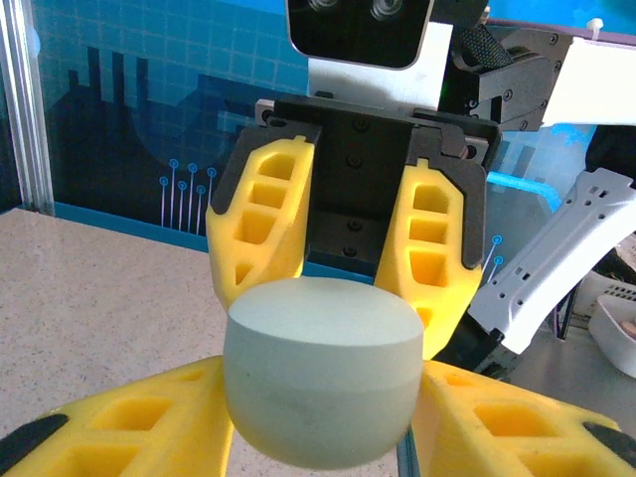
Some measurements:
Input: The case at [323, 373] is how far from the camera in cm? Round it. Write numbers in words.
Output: Six centimetres.
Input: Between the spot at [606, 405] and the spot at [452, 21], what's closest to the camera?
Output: The spot at [452, 21].
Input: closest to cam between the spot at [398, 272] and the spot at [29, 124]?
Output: The spot at [398, 272].
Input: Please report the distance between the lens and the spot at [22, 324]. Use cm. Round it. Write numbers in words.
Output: Forty-seven centimetres.
